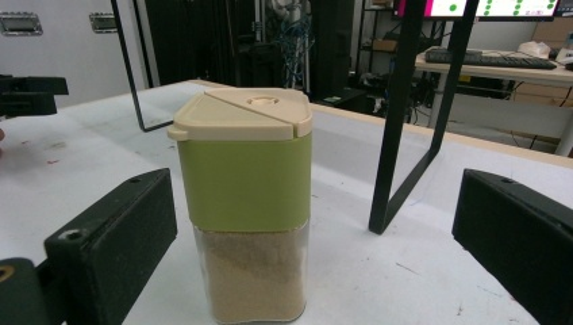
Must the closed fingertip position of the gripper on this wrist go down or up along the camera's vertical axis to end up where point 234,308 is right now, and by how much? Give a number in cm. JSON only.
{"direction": "down", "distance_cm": 7.5}

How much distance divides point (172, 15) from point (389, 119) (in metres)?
2.089

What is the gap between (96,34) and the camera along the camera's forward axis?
164.8cm

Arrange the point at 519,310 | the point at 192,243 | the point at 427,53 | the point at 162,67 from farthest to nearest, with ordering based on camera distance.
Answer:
the point at 162,67, the point at 427,53, the point at 192,243, the point at 519,310

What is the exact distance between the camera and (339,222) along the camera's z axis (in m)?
0.253

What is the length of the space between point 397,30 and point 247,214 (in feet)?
10.828

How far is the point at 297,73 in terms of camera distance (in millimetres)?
2402

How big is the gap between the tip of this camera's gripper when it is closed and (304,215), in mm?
34

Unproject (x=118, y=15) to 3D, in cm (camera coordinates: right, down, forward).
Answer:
(-21.1, -18.4, 36.7)

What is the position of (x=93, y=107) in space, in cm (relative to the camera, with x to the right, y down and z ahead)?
(-35.5, -10.0, 53.9)

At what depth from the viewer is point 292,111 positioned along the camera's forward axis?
0.128m

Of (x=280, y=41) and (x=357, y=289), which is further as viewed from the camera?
(x=280, y=41)

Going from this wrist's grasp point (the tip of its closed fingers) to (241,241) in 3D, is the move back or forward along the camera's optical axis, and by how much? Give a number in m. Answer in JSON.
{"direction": "forward", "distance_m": 0.028}

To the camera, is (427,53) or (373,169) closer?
(373,169)

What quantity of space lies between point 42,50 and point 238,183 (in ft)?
6.347

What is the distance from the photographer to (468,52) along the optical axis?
52.77 inches

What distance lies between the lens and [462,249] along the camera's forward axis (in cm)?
22.4

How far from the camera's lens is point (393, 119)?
19.4 centimetres

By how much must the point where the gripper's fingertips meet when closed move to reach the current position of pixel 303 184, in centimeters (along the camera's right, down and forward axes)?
(-0.1, 0.4, 1.8)

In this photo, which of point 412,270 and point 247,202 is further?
point 412,270

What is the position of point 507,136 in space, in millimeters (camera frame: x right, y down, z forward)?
(1200, -139, 1580)

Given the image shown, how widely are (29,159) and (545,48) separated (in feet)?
5.439

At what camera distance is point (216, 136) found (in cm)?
11.6

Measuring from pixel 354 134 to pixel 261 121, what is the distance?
1.075 feet

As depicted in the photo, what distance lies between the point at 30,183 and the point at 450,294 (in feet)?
1.316

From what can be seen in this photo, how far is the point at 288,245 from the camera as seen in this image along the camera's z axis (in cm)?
14.4

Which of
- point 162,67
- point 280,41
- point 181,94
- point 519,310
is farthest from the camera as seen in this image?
point 280,41
